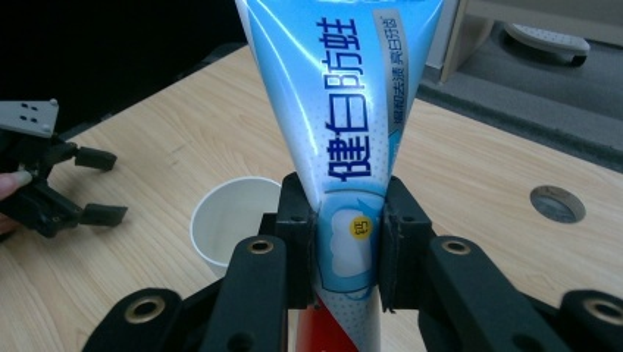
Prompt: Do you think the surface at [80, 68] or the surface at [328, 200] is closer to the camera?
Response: The surface at [328, 200].

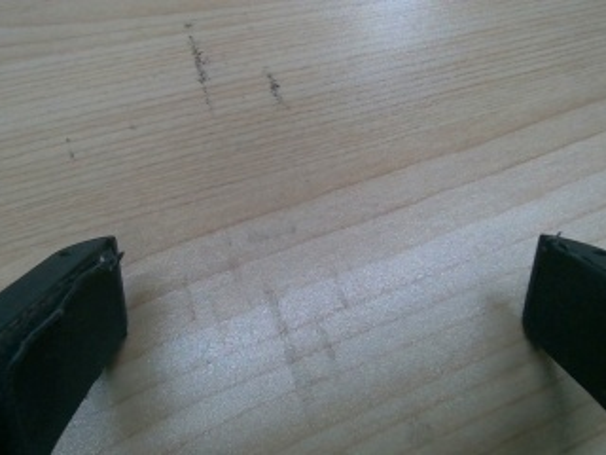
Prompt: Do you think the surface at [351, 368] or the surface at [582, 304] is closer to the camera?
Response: The surface at [582, 304].

